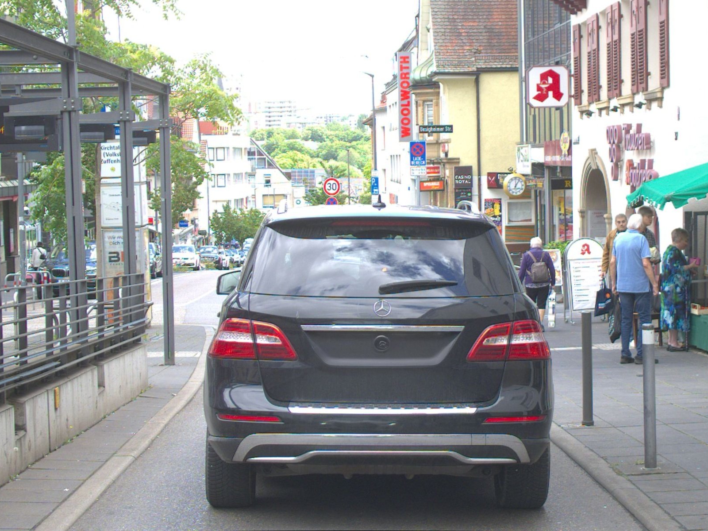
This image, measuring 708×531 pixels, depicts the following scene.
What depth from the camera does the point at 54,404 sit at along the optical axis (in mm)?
10343

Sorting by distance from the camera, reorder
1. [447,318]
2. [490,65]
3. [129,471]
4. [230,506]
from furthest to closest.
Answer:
[490,65], [129,471], [230,506], [447,318]

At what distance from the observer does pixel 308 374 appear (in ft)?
25.3

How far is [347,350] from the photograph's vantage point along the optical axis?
25.4ft

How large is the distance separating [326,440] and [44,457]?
10.2 feet

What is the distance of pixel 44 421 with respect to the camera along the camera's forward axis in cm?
1005

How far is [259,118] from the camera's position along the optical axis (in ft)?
77.3

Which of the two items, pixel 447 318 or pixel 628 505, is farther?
pixel 628 505

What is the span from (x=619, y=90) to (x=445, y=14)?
36.4m

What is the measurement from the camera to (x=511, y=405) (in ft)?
25.1

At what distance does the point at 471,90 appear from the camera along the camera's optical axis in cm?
5586

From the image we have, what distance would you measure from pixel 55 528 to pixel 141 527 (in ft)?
1.47

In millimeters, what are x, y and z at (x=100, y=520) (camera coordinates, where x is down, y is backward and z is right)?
(1391, -8340, -1396)

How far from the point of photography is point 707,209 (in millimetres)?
20372

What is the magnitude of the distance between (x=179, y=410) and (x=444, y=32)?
4976 centimetres

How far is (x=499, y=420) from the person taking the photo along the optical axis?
7.63 m

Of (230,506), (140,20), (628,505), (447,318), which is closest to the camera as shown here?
(447,318)

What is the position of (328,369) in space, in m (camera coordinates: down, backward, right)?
(0.53, -7.74, -0.13)

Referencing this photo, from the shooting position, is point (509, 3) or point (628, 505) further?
point (509, 3)

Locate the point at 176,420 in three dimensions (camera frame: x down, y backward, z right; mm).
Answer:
(1316, -12998, -1523)

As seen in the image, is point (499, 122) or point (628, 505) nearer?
point (628, 505)

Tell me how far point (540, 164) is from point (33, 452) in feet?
131

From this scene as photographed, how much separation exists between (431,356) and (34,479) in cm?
316
